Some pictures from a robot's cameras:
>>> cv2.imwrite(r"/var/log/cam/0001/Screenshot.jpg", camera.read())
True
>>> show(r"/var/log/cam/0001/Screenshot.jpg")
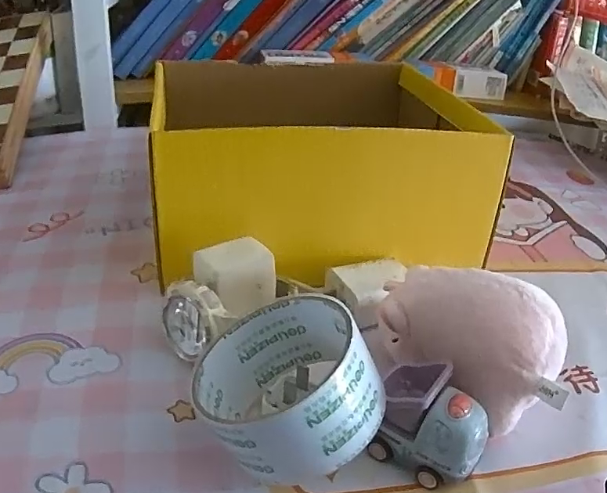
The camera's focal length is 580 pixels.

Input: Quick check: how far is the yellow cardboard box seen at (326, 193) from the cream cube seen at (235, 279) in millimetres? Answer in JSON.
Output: {"answer_mm": 83}
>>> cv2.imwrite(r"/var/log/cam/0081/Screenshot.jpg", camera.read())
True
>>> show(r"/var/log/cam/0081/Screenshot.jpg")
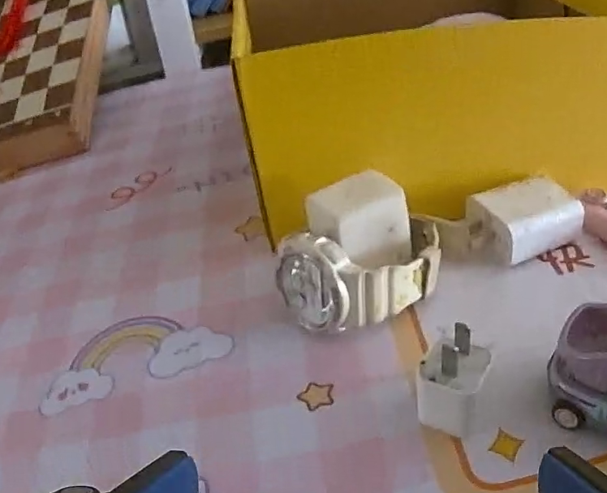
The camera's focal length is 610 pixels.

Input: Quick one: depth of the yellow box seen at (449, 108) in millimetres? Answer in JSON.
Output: {"answer_mm": 303}
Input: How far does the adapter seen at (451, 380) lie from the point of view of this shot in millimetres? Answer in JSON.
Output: {"answer_mm": 217}
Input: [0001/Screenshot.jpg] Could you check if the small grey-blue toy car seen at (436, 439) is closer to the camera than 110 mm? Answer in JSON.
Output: {"answer": false}
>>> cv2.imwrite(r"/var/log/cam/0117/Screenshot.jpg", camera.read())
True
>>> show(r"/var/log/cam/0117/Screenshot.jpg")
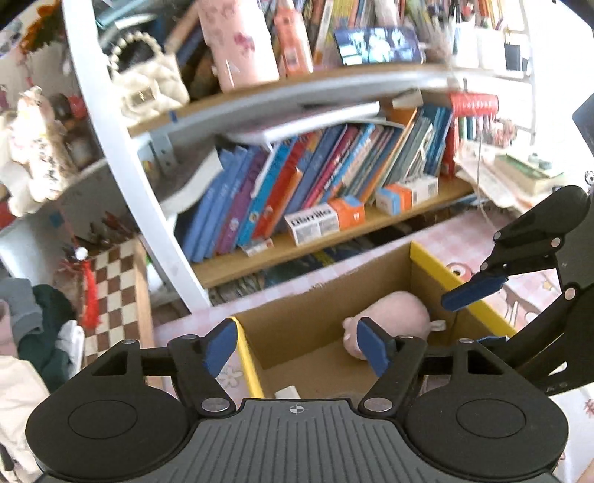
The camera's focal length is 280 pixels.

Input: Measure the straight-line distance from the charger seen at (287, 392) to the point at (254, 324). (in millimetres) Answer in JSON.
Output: {"answer_mm": 90}
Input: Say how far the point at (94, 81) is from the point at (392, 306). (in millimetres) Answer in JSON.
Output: {"answer_mm": 483}
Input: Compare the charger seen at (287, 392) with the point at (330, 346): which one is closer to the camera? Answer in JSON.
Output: {"answer": "charger seen at (287, 392)"}
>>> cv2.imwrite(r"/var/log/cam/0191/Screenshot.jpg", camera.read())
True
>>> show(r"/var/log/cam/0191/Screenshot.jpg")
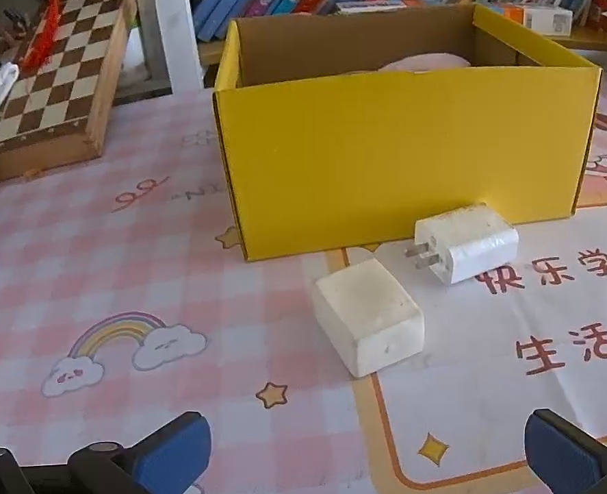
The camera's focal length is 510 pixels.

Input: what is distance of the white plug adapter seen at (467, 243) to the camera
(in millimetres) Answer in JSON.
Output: {"answer_mm": 287}
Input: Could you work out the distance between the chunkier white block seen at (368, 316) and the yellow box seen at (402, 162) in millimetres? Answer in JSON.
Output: {"answer_mm": 104}
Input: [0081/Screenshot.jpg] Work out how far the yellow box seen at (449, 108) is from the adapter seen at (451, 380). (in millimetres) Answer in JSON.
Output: {"answer_mm": 151}
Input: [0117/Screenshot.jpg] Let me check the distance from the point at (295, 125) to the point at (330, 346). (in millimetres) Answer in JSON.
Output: {"answer_mm": 302}
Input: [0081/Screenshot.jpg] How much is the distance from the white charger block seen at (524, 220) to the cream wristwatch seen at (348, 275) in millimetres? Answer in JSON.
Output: {"answer_mm": 102}
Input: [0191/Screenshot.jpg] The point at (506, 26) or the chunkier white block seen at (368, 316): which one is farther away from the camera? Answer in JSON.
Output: {"answer": "point at (506, 26)"}
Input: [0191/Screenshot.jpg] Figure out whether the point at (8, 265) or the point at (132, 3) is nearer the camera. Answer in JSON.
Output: {"answer": "point at (8, 265)"}
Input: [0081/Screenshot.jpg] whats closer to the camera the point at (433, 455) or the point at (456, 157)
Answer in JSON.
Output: {"answer": "point at (433, 455)"}
